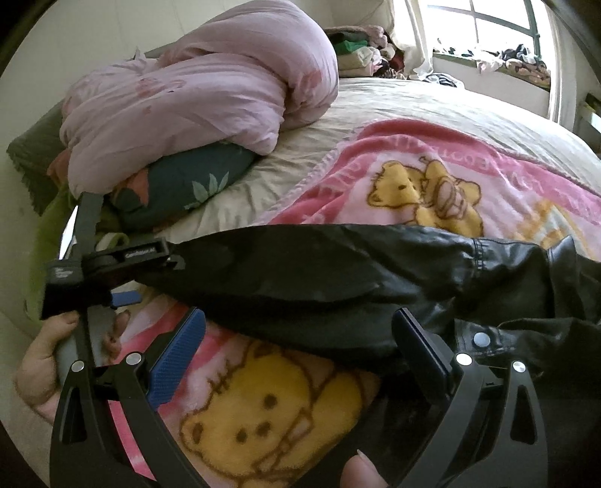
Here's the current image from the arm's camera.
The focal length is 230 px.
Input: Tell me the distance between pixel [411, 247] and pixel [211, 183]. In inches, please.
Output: about 15.4 inches
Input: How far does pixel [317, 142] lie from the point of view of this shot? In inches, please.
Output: about 22.1 inches
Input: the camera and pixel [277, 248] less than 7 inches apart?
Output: no
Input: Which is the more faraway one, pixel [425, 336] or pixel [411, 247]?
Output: pixel [411, 247]
